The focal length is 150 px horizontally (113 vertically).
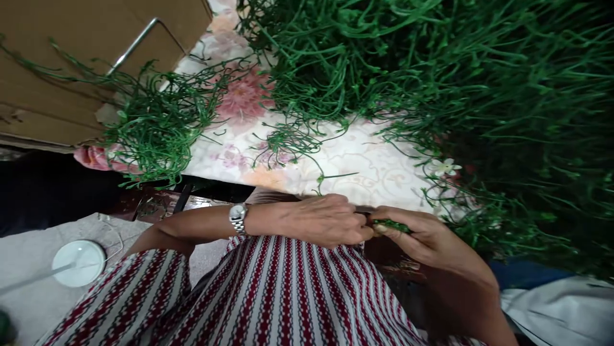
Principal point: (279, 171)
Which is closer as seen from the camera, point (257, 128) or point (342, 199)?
point (342, 199)

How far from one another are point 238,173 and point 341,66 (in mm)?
219

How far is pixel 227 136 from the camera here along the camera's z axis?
26.3 centimetres

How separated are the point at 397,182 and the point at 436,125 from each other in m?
0.13

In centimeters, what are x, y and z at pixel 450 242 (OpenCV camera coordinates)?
(17.5, 9.7, 15.5)

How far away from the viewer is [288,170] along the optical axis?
0.803 ft

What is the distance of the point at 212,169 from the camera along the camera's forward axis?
254 mm

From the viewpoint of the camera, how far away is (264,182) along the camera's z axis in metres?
0.24

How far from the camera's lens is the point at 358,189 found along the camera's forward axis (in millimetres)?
231

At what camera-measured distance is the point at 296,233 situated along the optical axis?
16.9 centimetres

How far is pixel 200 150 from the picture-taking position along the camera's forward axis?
0.859 ft

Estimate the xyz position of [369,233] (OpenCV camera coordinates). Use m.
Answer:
(0.105, 0.097, 0.176)

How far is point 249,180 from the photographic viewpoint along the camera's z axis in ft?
0.82

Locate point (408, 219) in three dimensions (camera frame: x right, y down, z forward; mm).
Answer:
(145, 74, 170)

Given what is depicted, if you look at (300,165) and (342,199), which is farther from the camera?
(300,165)

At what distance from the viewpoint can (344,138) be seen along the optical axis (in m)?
0.25

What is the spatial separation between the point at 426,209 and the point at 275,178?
0.23 m

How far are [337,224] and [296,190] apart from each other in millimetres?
92

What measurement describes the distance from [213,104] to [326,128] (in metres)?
0.19

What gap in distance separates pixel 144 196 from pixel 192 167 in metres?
0.49

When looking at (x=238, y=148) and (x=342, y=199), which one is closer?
(x=342, y=199)
